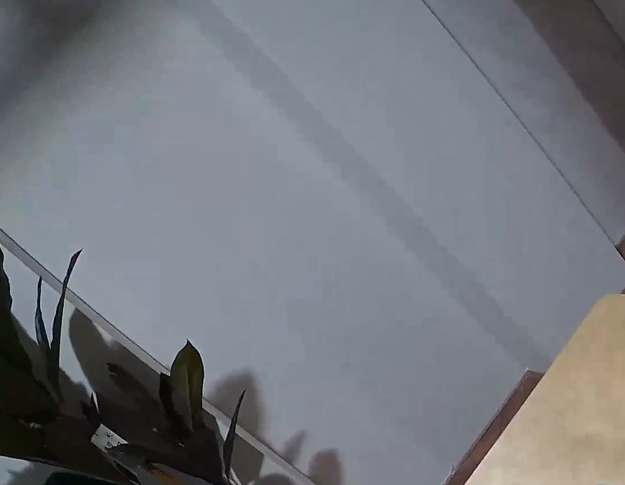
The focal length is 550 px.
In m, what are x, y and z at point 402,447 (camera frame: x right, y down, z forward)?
(0.282, 0.676, 1.759)

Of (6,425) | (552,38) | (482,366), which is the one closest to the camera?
(6,425)

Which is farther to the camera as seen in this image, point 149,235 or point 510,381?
point 510,381

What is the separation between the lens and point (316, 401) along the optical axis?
170.0cm

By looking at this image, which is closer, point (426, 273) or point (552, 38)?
point (426, 273)

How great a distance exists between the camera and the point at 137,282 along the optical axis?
5.267 ft

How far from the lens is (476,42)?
1.952 m

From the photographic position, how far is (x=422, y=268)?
181.6cm

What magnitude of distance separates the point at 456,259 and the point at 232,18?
35.59 inches

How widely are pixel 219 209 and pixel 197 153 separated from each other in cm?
16.7

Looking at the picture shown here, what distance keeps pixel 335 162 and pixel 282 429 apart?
835 millimetres

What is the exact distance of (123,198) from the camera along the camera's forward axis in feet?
5.289

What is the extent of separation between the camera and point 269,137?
1.721 m

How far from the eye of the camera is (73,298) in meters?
1.477

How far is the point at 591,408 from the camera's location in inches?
20.19

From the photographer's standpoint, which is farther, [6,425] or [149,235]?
[149,235]

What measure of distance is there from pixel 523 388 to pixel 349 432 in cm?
66.0

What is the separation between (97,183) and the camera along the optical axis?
1599 millimetres

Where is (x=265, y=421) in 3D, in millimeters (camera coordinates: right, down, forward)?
(-159, 533, 1659)

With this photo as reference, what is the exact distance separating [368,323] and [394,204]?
0.395 m

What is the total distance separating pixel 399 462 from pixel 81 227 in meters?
1.199

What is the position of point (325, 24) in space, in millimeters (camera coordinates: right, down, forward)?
(28, -608, 1604)

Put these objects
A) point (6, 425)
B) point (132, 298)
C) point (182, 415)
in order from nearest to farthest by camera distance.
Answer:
point (6, 425) < point (182, 415) < point (132, 298)
